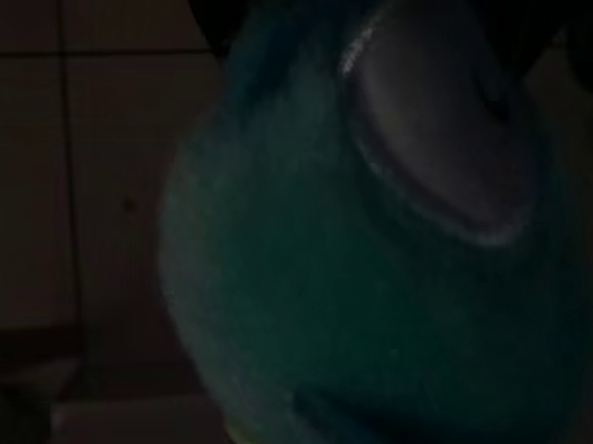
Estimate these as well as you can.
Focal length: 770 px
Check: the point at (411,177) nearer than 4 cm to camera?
no
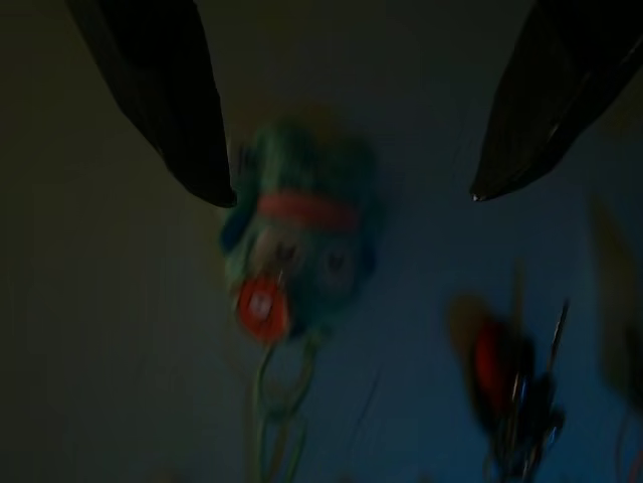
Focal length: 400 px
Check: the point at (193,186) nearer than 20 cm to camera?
yes
